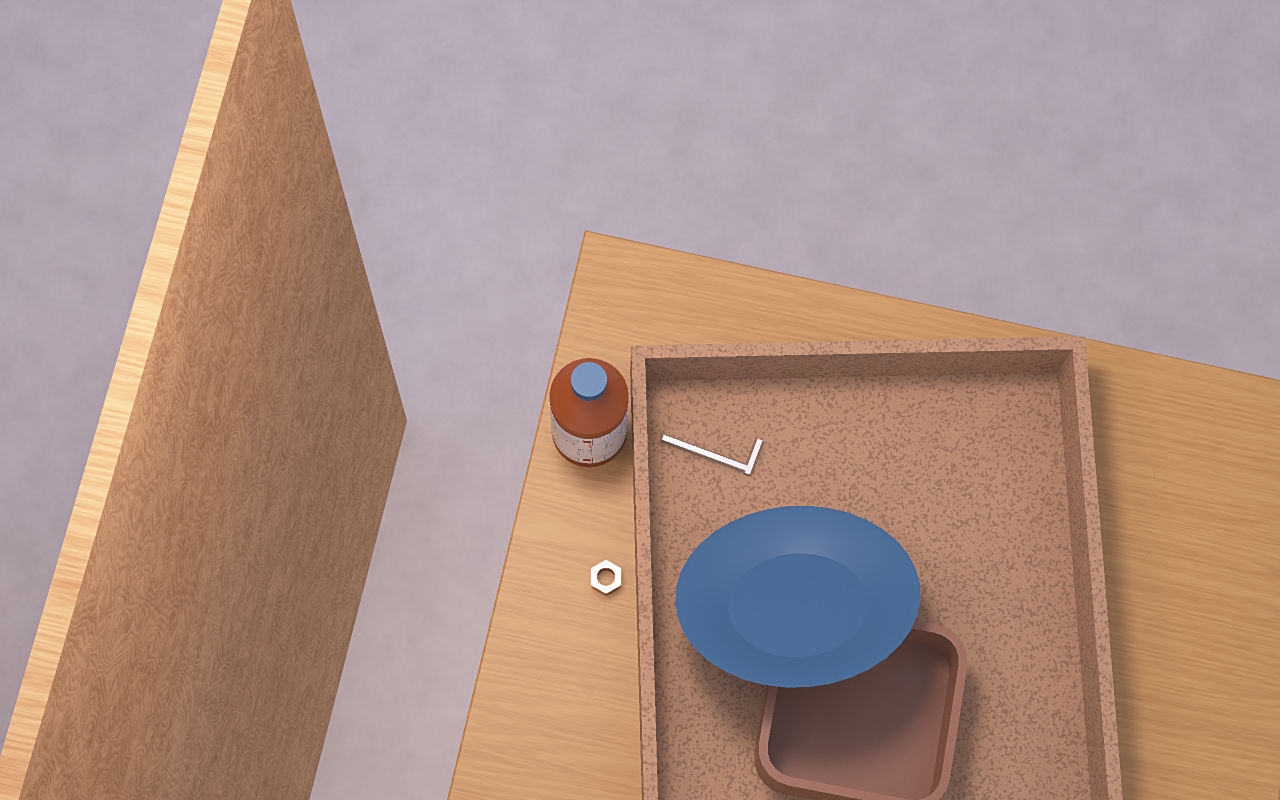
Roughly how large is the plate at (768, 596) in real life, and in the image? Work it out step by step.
True size ≈ 20.7 cm
Edges: (675, 596), (919, 596)
Size in the image = 919 − 675 = 244 px
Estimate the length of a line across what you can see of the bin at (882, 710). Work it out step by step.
True size ≈ 16.7 cm
Edges: (762, 710), (959, 710)
Size in the image = 959 − 762 = 197 px
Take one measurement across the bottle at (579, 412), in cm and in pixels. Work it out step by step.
True size ≈ 6.6 cm
Edges: (550, 412), (627, 412)
Size in the image = 627 − 550 = 77 px
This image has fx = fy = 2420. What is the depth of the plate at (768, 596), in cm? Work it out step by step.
Depth = focal length × true size / size in the image = 2420 × 20.7 / 244 = 205.3 cm
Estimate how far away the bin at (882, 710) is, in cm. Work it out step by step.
Depth = focal length × true size / size in the image = 2420 × 16.7 / 197 = 205.1 cm
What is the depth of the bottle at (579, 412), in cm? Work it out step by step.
Depth = focal length × true size / size in the image = 2420 × 6.6 / 77 = 207.4 cm
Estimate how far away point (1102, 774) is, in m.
2.046
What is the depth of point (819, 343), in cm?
212.9
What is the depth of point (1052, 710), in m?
2.116
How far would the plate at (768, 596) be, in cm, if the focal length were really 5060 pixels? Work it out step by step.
Depth = focal length × true size / size in the image = 5060 × 20.7 / 244 = 429.3 cm
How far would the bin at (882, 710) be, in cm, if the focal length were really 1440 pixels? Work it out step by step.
Depth = focal length × true size / size in the image = 1440 × 16.7 / 197 = 122.1 cm
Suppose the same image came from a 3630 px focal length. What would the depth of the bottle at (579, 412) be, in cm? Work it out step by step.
Depth = focal length × true size / size in the image = 3630 × 6.6 / 77 = 311.1 cm
